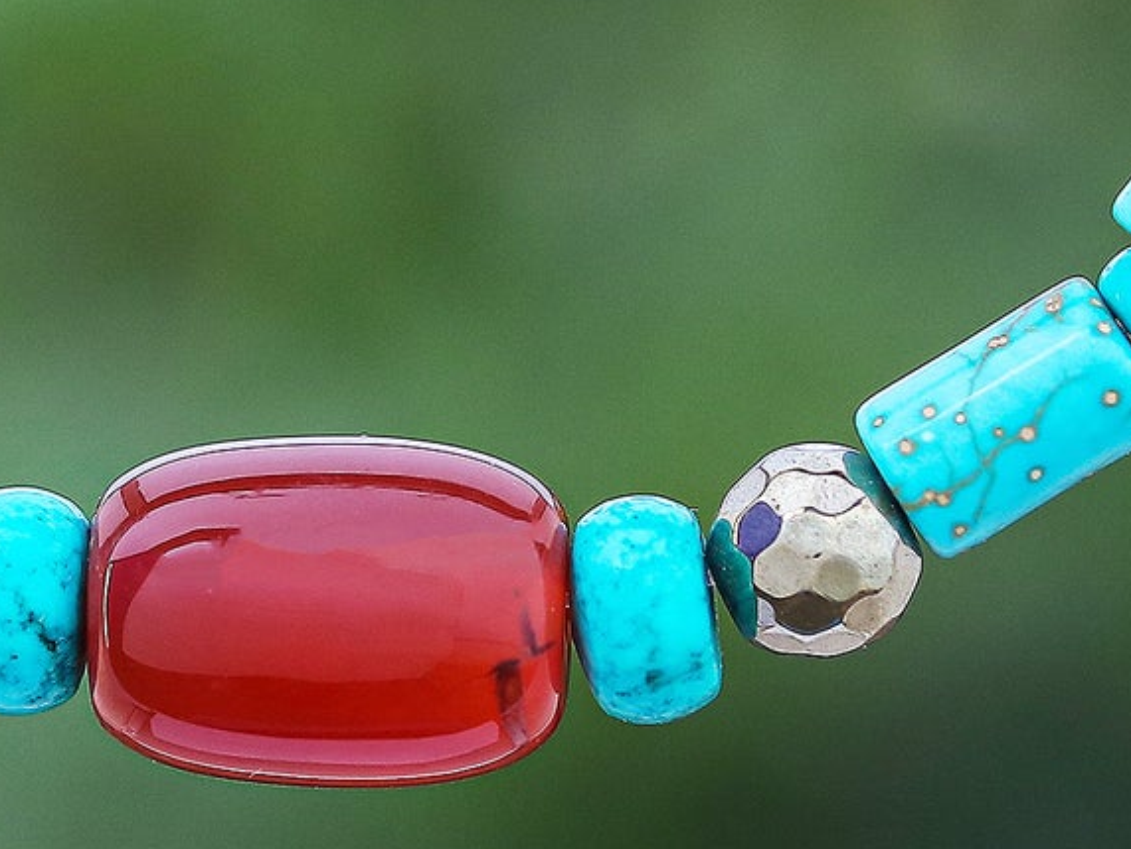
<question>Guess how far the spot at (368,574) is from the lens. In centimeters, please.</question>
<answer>15.6cm</answer>
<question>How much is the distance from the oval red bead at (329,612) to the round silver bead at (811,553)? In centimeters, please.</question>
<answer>1.9cm</answer>
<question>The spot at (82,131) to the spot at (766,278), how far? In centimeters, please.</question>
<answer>3.2cm</answer>
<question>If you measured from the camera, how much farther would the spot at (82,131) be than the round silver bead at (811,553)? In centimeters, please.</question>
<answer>3.5cm</answer>
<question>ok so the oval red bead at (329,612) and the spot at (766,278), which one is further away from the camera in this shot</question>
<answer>the spot at (766,278)</answer>
